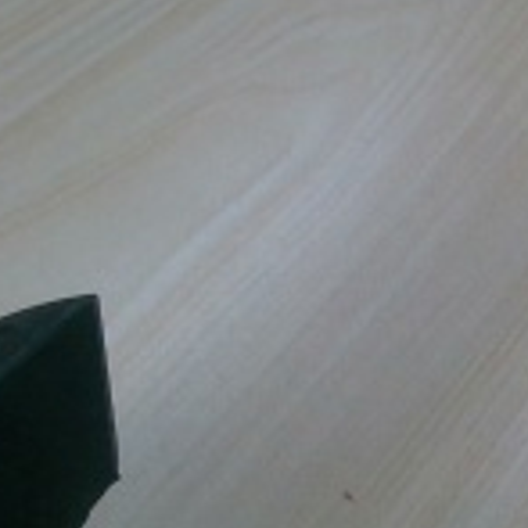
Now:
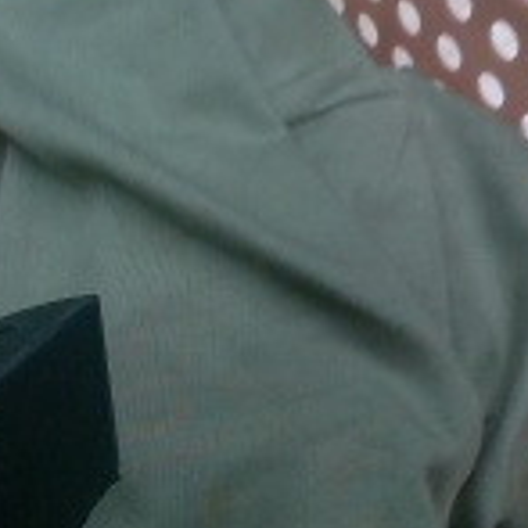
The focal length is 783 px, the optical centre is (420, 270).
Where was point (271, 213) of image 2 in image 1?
out of view
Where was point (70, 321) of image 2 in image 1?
on the gripper
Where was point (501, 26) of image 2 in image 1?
out of view
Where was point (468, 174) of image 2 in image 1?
out of view
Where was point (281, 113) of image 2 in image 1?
out of view
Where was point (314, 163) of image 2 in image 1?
out of view
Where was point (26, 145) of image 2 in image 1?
out of view
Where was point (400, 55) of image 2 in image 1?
out of view
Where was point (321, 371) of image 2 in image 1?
out of view
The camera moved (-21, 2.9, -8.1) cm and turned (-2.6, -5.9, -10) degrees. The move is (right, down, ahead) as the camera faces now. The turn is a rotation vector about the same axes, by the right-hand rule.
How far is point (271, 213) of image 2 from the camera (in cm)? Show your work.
In image 1: out of view, so can't triangulate
Depth ≈ 13.2 cm
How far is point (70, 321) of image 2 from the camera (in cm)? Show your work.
In image 1: it moves with the camera, so can't triangulate
Depth ≈ 7.9 cm
